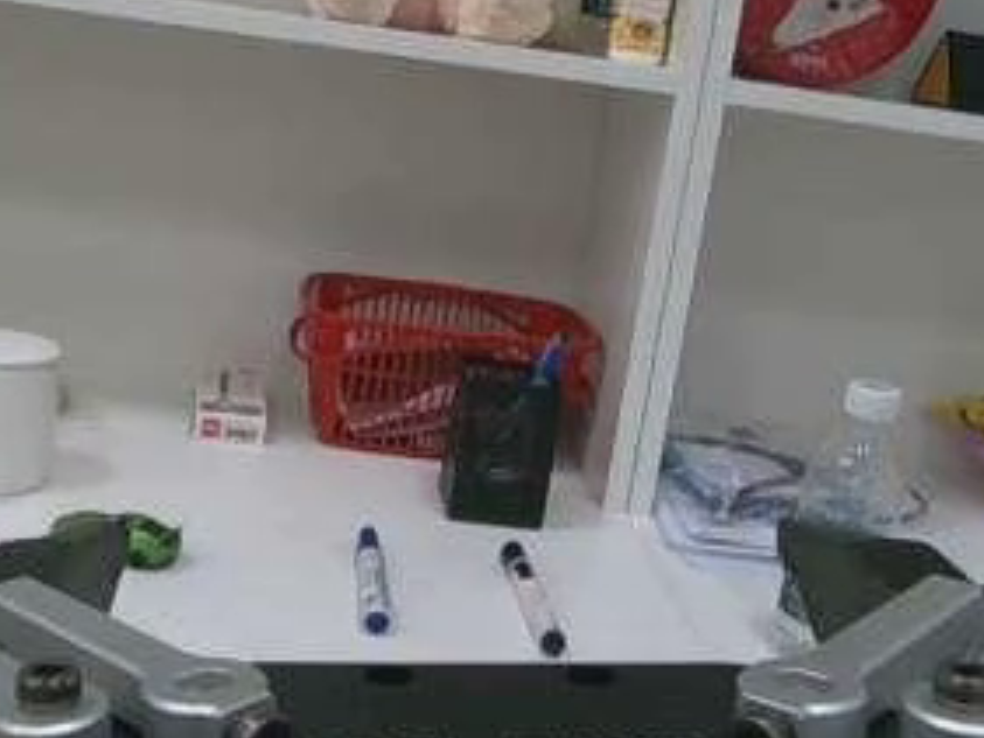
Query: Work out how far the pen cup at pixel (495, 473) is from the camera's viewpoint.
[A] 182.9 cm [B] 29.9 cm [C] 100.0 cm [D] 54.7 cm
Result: C
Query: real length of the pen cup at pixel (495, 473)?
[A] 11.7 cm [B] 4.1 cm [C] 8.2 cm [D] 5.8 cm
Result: A
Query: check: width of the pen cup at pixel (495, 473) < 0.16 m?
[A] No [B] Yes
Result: B
